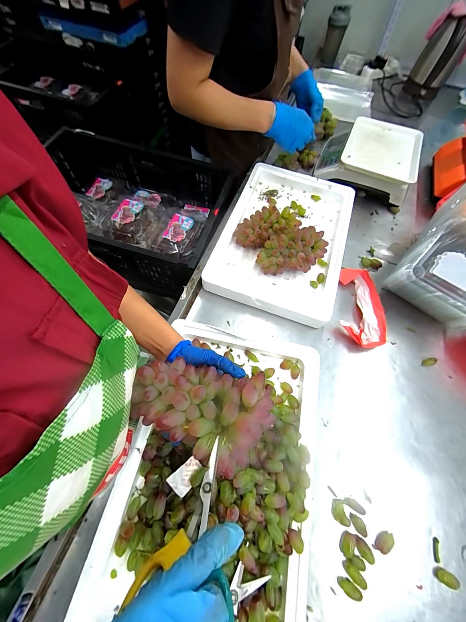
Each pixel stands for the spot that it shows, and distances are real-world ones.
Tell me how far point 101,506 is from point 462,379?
0.737 m

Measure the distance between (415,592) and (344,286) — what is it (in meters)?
0.531

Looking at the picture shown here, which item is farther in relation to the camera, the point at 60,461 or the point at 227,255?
the point at 227,255

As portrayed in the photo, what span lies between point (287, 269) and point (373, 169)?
45.1 cm

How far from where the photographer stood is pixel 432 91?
1149 mm

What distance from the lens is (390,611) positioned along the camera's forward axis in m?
0.331

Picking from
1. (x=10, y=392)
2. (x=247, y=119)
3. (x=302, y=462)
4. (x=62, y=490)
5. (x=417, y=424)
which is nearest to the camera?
(x=10, y=392)

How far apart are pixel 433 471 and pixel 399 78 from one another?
214.9 cm

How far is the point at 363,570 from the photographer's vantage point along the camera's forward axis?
13.57 inches

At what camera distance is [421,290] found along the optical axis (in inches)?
19.36

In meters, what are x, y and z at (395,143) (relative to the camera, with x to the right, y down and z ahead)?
(0.520, -0.535, 0.742)

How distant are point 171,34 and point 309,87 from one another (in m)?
0.478

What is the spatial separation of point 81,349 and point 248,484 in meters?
0.306

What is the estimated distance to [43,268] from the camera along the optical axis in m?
0.147

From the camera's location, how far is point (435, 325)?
0.552 m

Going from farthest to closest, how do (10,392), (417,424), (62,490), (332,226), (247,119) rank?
(332,226), (247,119), (417,424), (62,490), (10,392)

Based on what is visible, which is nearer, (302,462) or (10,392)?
(10,392)

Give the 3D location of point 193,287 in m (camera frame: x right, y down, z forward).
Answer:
(-0.087, -0.052, 0.512)

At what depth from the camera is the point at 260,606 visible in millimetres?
304

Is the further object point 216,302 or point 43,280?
point 216,302

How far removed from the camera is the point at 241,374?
266 mm

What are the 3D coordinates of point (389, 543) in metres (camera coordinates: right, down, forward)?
(0.244, 0.362, 0.361)

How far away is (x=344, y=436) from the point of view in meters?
0.437
